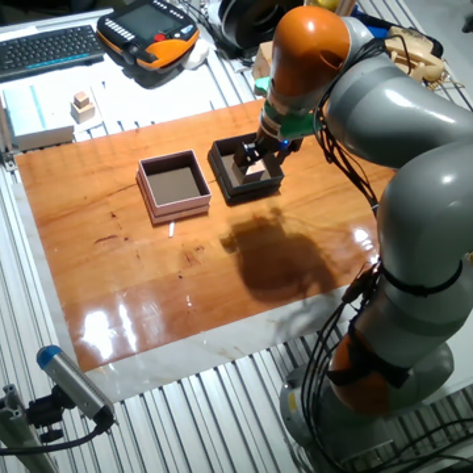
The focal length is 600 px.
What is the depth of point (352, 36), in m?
0.99
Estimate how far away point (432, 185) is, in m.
0.70
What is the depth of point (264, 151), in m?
1.25
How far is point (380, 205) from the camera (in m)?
0.76
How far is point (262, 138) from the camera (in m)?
1.22
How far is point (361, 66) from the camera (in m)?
0.87
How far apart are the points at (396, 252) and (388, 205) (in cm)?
6.5
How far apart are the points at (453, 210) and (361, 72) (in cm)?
27.3
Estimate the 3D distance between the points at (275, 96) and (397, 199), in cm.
42.6
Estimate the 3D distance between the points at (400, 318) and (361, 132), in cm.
27.6
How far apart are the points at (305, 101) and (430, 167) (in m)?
0.39
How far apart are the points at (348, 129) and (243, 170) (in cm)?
46.2
